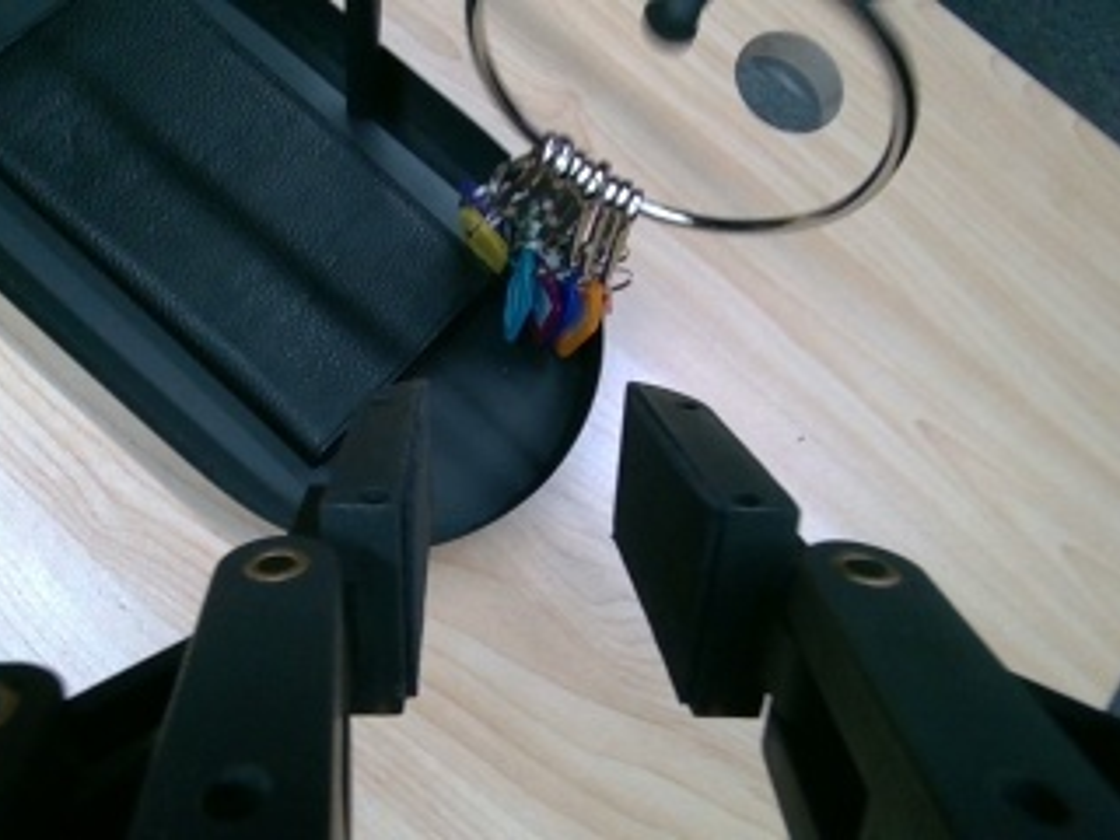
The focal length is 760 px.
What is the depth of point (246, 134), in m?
0.29
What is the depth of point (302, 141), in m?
0.30
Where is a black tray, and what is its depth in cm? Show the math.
Pixel: (183, 162)
Edges: (82, 363), (379, 46)
Apparent size = √((379 − 82)² + (363 − 46)²) = 434 px
Physical size ≈ 15.3 cm
Depth = focal length × physical size / apparent size = 760 × 15.3 / 434 = 26.8 cm
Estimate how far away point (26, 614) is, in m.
0.26
